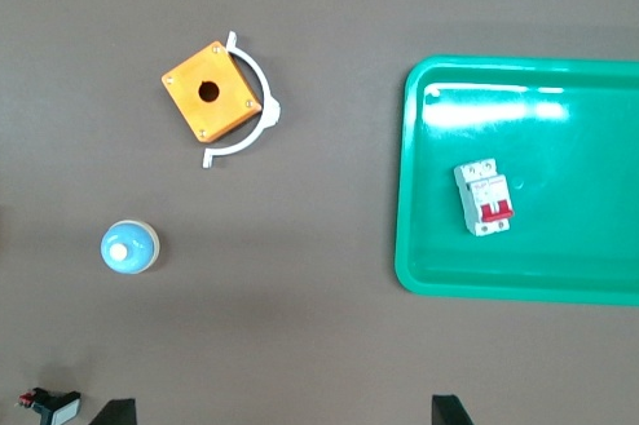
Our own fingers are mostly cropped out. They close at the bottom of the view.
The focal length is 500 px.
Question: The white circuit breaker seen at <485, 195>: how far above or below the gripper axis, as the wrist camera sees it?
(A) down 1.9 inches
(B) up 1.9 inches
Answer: B

